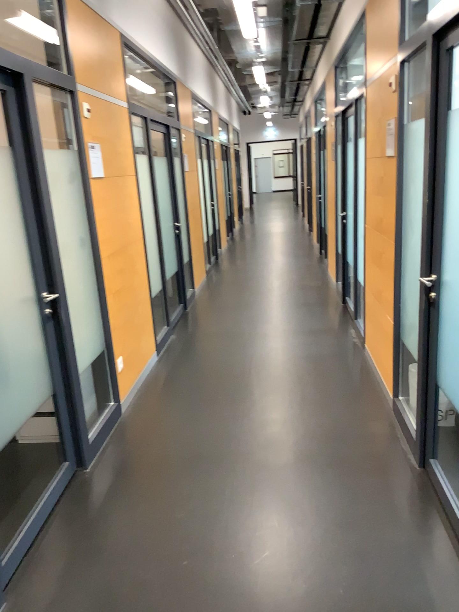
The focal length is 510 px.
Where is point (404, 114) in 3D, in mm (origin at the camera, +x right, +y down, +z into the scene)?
(790, -830, 2285)

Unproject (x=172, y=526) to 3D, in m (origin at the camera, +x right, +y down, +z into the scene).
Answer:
(-0.26, 1.05, 2.34)

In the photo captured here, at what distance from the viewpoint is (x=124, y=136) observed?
3.91 meters

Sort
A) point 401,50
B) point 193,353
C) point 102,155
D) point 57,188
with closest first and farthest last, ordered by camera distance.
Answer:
point 401,50 → point 57,188 → point 102,155 → point 193,353

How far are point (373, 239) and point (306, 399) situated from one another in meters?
1.19

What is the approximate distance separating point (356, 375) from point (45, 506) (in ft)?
7.69

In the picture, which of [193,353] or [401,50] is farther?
[193,353]

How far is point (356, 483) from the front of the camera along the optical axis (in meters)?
2.55

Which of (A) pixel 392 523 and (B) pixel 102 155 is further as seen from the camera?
(B) pixel 102 155

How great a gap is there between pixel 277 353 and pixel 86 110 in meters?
2.46

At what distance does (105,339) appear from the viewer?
10.4 feet

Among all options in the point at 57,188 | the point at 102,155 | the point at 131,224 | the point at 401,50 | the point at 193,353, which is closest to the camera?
the point at 401,50

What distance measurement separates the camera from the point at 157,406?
3580 mm

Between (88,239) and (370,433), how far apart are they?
2.06 m

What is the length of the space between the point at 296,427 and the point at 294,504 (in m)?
0.74

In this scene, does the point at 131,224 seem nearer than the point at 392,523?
No

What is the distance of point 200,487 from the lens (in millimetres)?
2609

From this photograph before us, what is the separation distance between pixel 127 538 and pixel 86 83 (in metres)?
2.54

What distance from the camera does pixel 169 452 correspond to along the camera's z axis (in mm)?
2973

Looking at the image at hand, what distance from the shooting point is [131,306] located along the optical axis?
12.5 feet

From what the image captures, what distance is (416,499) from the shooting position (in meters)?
2.39

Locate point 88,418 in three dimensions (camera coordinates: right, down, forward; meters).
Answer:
(-0.81, 0.69, 2.95)

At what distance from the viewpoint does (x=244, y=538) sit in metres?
2.23
